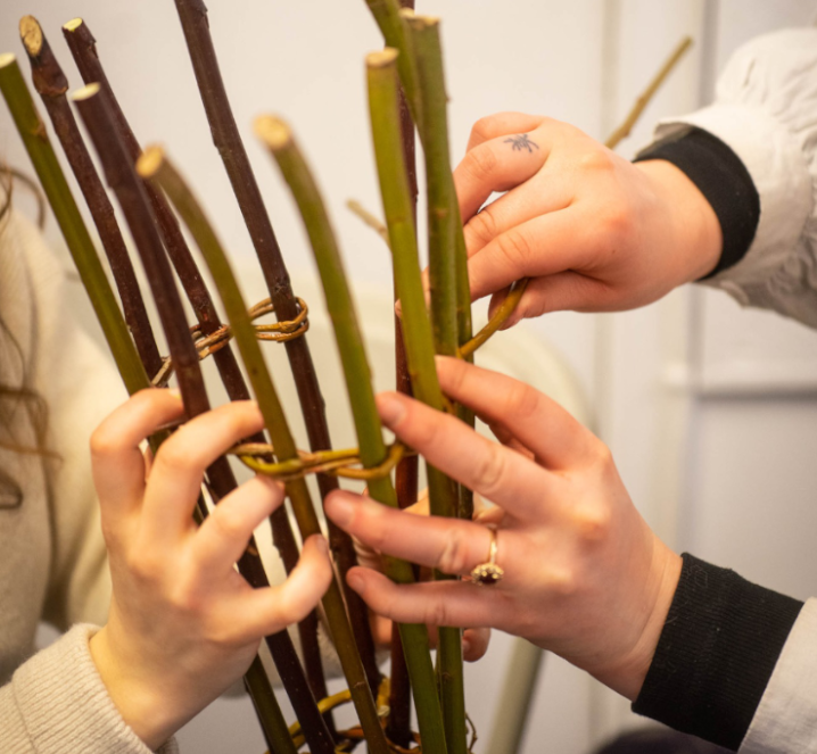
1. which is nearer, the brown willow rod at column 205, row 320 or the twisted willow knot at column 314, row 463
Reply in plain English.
The twisted willow knot is nearer the lens.
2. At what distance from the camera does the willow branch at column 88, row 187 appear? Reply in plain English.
About 438 mm from the camera.
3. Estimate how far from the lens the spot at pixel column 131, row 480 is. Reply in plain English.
About 434 mm from the camera.
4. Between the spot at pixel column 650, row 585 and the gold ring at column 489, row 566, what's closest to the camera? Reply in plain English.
The gold ring at column 489, row 566 is closer to the camera.
